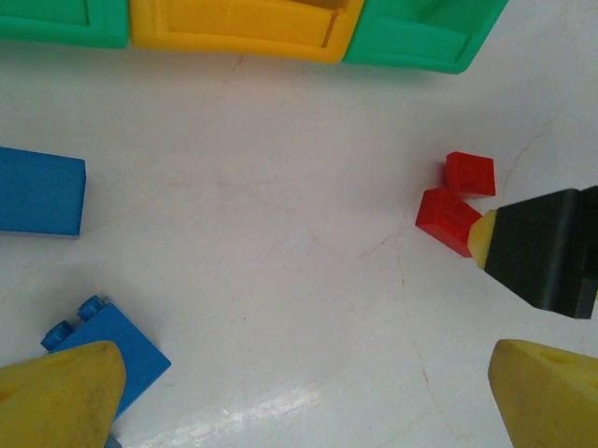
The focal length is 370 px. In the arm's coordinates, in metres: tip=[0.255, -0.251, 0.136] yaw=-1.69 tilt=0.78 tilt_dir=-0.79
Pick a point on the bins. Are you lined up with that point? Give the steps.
Bins: at (234, 22)
Going straight down, the gripper lands at: (187, 315)
Offset right in the image: about 0.008 m
Offset up in the image: about 0.145 m
Image right, in the arm's axes = (cos(yaw), sin(yaw)) = (cos(-1.69), sin(-1.69)) = (-0.119, -0.993)
Image up, in the arm's axes = (-sin(yaw), cos(yaw)) = (0.993, -0.119)
Move = offset right * image right + offset up * image up = 0.008 * (-0.119, -0.993) + 0.145 * (0.993, -0.119) = (0.143, -0.025) m
Target = tip + move = (0.255, -0.251) + (0.143, -0.025) = (0.398, -0.276) m
Length of the move = sqrt(0.143^2 + (-0.025)^2) = 0.145 m
Lined up (within 0.02 m)? 0.145 >= 0.02, so no
